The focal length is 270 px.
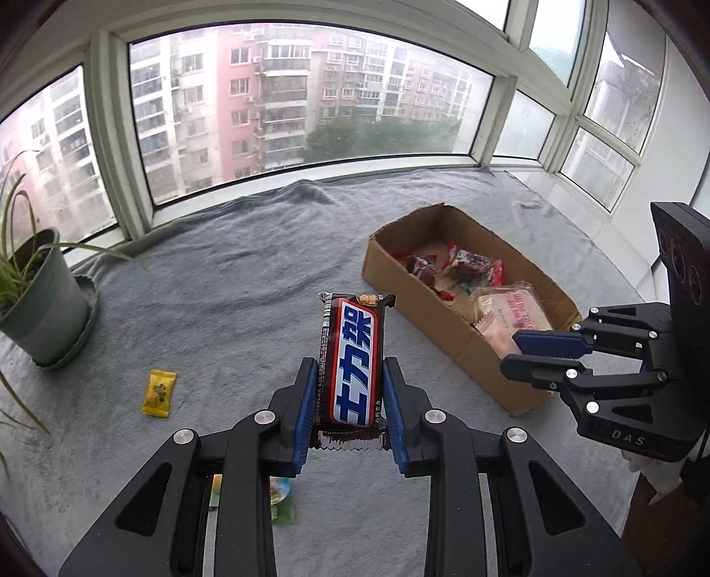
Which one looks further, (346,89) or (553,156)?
(553,156)

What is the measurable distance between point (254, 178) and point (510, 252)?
435 millimetres

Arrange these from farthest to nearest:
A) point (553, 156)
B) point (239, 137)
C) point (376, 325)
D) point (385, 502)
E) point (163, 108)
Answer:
point (553, 156)
point (239, 137)
point (163, 108)
point (385, 502)
point (376, 325)

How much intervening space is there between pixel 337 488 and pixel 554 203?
97.9 centimetres

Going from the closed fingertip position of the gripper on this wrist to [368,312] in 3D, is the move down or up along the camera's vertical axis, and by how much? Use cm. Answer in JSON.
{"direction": "up", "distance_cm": 2.7}

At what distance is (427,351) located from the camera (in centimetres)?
27.9

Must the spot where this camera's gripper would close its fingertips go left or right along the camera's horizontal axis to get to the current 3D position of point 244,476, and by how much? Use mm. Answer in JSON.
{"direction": "left", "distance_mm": 25}

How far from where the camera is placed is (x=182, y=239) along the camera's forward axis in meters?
0.344

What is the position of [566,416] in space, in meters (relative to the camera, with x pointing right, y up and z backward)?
(0.268, -0.150, -0.234)

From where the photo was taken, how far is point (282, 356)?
10.06 inches

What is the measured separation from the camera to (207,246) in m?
0.341

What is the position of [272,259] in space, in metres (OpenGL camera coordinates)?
(-0.099, 0.045, -0.339)

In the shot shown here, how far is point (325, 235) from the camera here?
38.4 centimetres

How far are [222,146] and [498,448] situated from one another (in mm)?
484

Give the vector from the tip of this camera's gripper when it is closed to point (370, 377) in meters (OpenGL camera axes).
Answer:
(0.009, 0.001, 0.022)

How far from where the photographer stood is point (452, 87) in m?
0.496

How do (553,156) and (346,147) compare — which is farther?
(553,156)

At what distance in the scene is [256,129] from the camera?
374 mm

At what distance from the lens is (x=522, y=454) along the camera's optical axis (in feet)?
0.180

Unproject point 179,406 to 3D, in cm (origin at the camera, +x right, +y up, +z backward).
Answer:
(-15.8, -10.3, -20.3)

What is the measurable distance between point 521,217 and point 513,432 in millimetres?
633

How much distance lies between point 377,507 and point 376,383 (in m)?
0.151

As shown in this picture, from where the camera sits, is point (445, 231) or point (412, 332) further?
point (445, 231)

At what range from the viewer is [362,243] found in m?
0.379

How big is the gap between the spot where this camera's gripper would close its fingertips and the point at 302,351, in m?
0.141

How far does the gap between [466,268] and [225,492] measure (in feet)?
1.144

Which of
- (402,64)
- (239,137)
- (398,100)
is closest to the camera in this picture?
(239,137)
